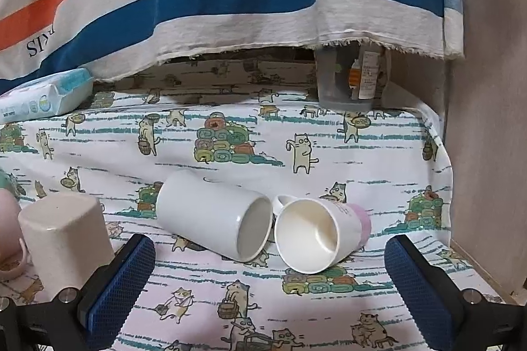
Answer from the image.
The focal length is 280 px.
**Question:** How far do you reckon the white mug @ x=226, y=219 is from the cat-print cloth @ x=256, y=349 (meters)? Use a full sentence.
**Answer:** The actual distance between the white mug @ x=226, y=219 and the cat-print cloth @ x=256, y=349 is close to 0.127 m.

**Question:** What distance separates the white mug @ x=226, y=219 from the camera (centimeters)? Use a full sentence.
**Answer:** Relative to the camera, the white mug @ x=226, y=219 sits at a depth of 26.2 cm.

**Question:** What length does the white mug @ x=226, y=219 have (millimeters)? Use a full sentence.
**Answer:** The length of the white mug @ x=226, y=219 is about 132 mm.

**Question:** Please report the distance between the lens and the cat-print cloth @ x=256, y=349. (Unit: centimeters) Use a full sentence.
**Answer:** The depth of the cat-print cloth @ x=256, y=349 is 17.5 cm.

